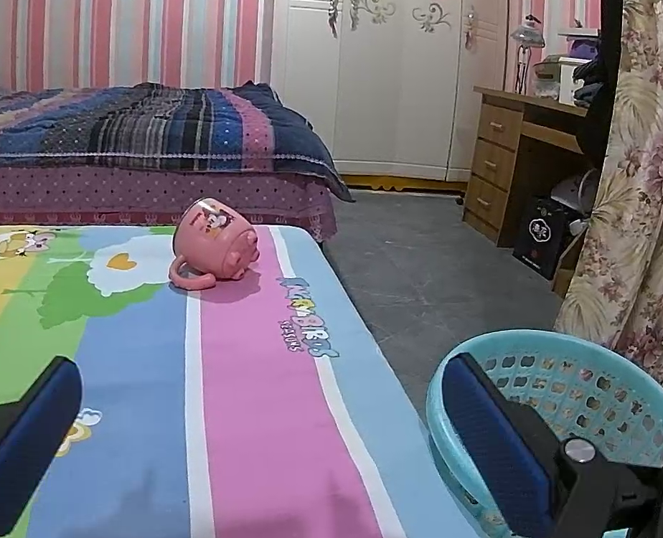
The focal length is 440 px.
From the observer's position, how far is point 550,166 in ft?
6.313

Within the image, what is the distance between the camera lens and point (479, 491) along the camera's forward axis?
234 mm

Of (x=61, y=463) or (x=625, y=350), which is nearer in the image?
(x=61, y=463)

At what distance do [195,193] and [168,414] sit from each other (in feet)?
3.118

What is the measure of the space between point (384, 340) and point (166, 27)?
8.441 ft

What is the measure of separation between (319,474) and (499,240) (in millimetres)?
2012

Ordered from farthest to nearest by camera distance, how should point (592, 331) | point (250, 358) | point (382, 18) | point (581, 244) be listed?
1. point (382, 18)
2. point (581, 244)
3. point (592, 331)
4. point (250, 358)

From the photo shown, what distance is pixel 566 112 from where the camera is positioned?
161.5cm

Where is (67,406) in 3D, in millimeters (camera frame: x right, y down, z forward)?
(-63, 36, 91)

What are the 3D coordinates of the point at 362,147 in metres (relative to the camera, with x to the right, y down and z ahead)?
(0.201, -0.733, 2.626)

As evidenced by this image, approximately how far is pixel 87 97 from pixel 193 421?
2.116 meters

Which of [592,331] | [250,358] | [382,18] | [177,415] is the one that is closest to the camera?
[177,415]

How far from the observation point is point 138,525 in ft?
0.659

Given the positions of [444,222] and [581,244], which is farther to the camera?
[444,222]

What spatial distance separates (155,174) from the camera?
1102 millimetres

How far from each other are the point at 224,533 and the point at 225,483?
0.037 meters

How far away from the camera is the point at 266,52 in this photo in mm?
2798

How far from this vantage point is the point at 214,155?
44.07 inches

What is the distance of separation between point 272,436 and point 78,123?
1214mm

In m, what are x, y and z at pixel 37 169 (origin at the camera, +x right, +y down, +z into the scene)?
(-0.812, -0.268, 1.012)

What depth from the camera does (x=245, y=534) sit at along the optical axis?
8.32 inches

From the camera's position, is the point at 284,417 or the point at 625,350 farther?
the point at 625,350

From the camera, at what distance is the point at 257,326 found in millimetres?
396
